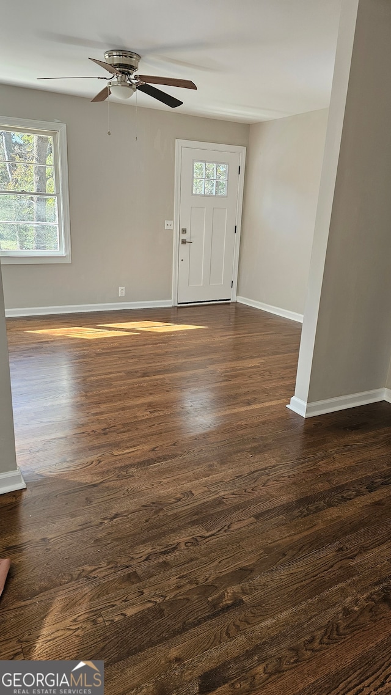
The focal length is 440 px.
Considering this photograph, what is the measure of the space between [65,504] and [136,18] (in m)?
3.10

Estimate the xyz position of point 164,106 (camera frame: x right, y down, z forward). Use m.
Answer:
(-0.38, -2.99, 5.48)

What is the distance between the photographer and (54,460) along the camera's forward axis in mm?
2502

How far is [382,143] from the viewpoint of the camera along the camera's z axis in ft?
9.46

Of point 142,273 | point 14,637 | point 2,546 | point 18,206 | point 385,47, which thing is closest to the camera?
point 14,637

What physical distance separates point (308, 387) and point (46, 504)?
1890mm

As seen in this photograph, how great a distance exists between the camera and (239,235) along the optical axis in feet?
22.5

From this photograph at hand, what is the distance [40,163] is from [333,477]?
481 cm

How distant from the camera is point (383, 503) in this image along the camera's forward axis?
2.25 meters

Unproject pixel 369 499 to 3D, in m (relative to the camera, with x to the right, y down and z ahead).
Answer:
(0.90, 0.78, 2.28)

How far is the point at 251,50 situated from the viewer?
3.47 m

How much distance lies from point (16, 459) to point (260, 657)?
64.6 inches

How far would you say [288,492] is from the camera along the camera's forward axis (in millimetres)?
2311

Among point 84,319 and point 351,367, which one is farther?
point 84,319

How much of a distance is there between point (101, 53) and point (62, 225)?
2.21 meters

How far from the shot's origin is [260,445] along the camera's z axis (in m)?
2.75

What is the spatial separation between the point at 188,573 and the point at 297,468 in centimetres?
101

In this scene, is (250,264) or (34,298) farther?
(250,264)

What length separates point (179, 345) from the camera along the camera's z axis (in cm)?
470

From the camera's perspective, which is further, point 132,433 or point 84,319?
point 84,319

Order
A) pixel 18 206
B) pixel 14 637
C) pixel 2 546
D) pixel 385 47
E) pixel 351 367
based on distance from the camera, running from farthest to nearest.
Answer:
pixel 18 206 → pixel 351 367 → pixel 385 47 → pixel 2 546 → pixel 14 637

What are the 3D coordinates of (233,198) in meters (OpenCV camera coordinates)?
(0.58, -2.25, 6.67)

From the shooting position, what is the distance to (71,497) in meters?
2.19
